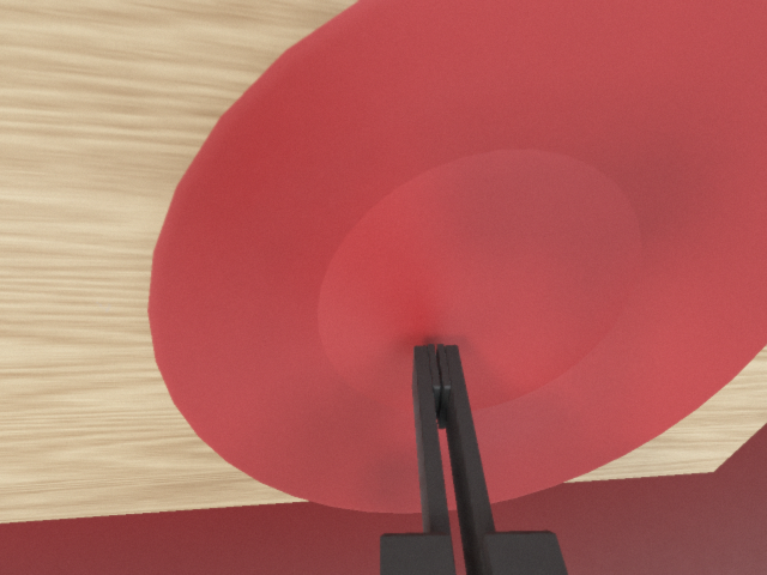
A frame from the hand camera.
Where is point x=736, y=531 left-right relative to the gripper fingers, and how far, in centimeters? 26.3 cm right
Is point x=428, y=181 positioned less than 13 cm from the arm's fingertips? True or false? true
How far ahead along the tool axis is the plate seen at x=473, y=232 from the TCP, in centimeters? 1.2 cm
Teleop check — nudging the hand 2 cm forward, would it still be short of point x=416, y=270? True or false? false
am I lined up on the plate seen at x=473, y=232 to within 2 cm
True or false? false
